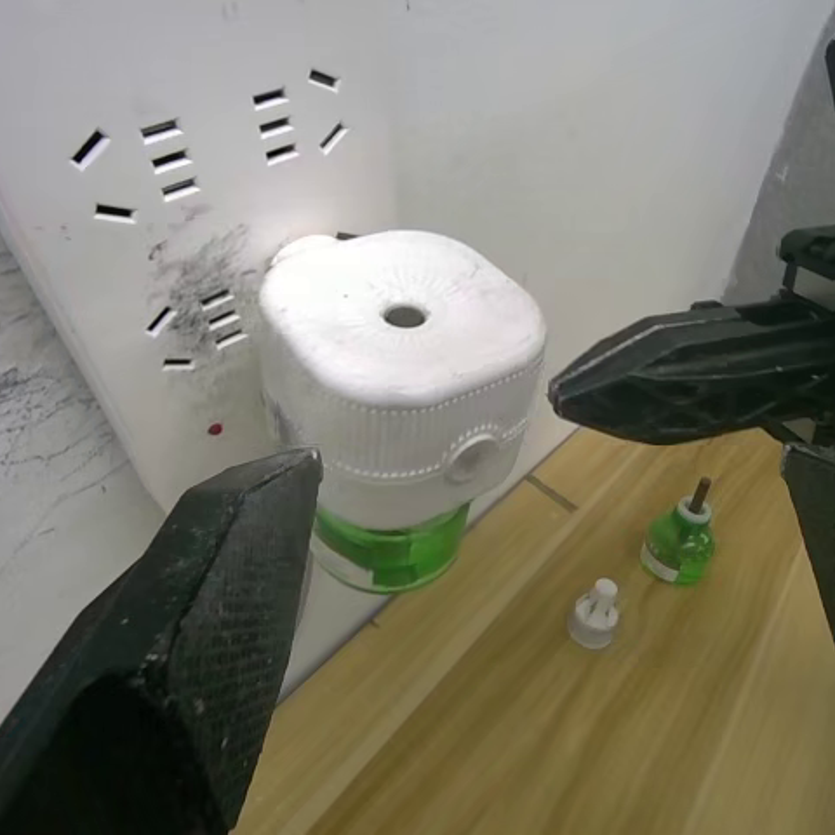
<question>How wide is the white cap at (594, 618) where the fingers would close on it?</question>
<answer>Something like 26 millimetres.</answer>
